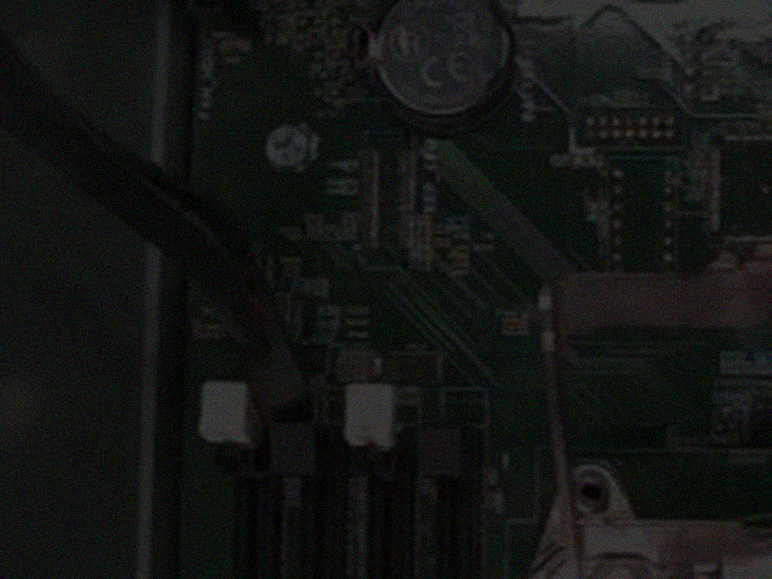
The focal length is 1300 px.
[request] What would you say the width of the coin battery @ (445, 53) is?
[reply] My estimate is 2.2 cm.
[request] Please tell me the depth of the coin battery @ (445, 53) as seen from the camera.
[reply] Close to 19.0 cm.
